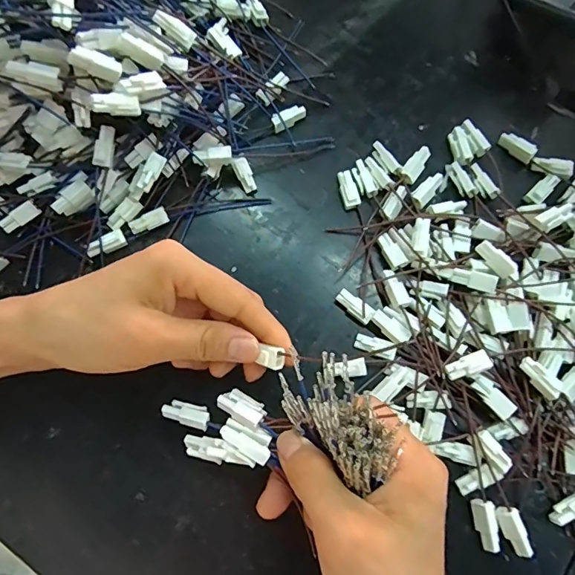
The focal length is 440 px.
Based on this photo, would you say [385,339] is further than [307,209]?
No

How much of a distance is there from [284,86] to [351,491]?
26.3 cm

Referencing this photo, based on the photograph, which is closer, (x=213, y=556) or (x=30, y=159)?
(x=213, y=556)

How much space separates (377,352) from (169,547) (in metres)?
0.16

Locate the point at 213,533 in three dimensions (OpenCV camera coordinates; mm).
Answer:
(-42, 139, 250)

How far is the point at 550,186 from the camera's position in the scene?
11.41 inches

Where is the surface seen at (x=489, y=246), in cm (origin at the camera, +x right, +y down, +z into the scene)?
(12.3, -2.5, 26.8)

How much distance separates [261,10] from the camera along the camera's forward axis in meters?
0.33

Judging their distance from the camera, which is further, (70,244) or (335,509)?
(70,244)

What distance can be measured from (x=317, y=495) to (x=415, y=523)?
1.66 inches

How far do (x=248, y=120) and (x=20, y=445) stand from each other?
0.844ft

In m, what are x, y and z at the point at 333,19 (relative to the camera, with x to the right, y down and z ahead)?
(0.036, -0.206, 0.341)

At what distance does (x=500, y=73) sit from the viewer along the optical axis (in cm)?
32.3

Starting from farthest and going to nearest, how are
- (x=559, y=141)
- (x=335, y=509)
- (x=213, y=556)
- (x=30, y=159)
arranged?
(x=559, y=141), (x=30, y=159), (x=213, y=556), (x=335, y=509)

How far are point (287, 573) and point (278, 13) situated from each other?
0.38m

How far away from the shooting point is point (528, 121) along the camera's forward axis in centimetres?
31.2

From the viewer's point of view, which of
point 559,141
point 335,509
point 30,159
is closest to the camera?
point 335,509

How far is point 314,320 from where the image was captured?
0.28 m

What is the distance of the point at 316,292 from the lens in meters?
0.28

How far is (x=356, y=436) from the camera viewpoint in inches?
7.39

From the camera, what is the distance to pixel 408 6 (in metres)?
0.34

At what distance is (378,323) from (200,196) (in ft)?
0.47

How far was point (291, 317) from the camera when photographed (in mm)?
278
